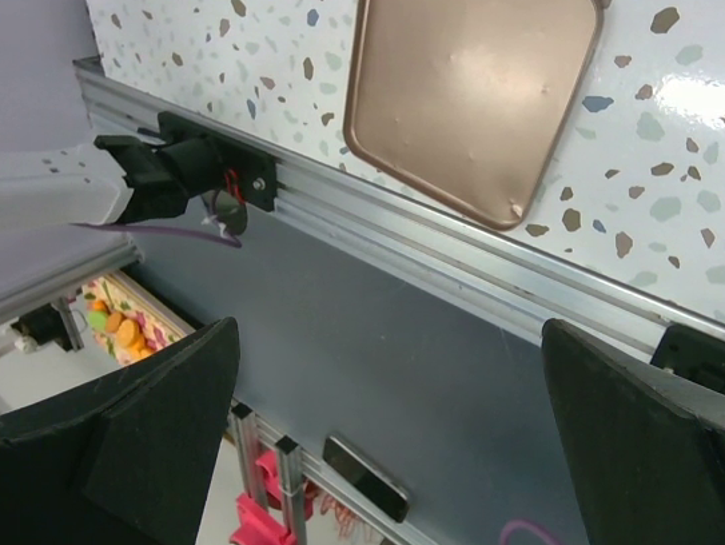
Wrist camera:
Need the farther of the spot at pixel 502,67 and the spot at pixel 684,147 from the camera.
The spot at pixel 502,67
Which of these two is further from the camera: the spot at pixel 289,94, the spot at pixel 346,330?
The spot at pixel 346,330
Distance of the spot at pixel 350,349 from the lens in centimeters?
64.8 cm
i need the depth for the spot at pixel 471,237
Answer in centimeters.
45.3 cm
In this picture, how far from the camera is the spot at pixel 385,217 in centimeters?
50.9 cm
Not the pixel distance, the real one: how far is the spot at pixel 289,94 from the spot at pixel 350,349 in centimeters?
30.4 cm
